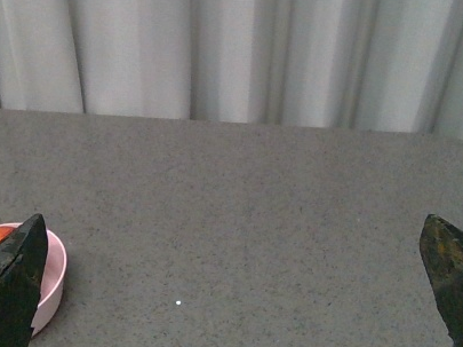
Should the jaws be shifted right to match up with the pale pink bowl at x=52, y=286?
nope
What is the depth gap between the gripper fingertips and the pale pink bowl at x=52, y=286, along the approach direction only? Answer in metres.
0.211 metres
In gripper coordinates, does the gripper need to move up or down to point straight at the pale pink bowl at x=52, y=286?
down
